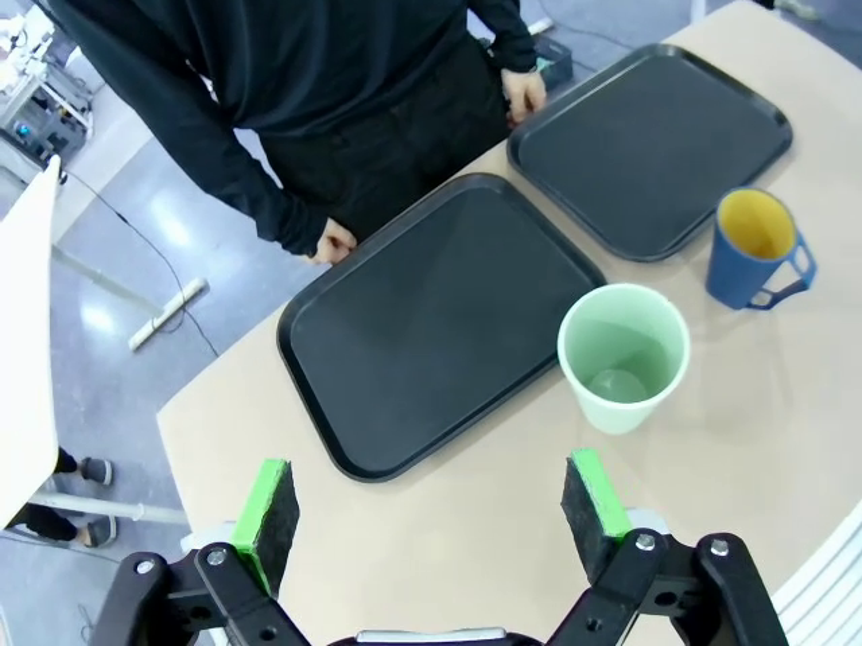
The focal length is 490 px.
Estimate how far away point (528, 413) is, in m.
0.464
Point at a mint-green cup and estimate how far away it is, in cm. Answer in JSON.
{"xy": [624, 343], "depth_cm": 39.0}
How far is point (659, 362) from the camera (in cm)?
36.2
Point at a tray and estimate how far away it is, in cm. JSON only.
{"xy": [420, 333], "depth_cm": 53.1}
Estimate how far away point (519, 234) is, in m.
0.539
